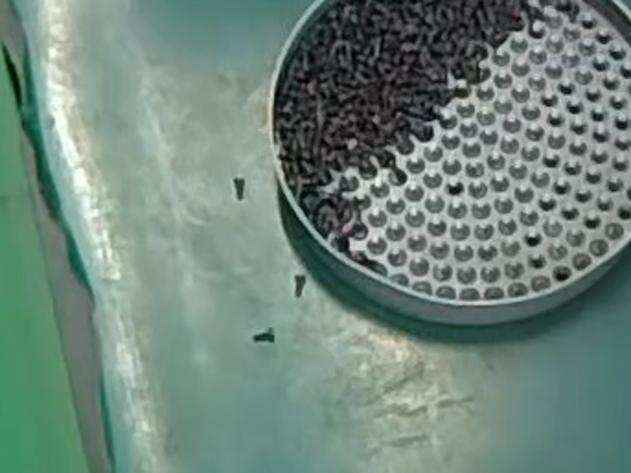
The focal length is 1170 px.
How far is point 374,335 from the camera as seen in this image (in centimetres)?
33.5

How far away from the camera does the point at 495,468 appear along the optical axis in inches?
12.53

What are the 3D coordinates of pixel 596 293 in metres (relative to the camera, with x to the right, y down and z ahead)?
(0.082, 0.017, 0.338)

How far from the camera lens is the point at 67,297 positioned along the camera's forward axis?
0.34 meters

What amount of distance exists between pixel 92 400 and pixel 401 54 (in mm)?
134

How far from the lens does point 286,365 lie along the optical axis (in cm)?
33.1

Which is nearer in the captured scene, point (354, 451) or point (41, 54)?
point (354, 451)

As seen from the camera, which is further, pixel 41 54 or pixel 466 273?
pixel 41 54

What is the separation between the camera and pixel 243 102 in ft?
1.19

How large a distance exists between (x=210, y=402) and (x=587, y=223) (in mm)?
118

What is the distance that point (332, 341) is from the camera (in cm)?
33.4

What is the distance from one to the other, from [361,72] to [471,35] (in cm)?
3.6

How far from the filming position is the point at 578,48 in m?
0.35

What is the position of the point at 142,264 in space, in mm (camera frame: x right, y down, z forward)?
(-50, 8, 342)

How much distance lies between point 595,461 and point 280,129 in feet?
0.42

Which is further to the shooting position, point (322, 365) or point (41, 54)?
point (41, 54)

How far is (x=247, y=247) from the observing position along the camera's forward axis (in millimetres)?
344

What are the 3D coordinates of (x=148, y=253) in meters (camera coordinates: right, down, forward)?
(-0.048, 0.005, 0.344)

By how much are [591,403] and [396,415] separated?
0.181ft

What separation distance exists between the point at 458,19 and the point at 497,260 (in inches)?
3.04

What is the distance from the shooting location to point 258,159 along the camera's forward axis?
1.161ft
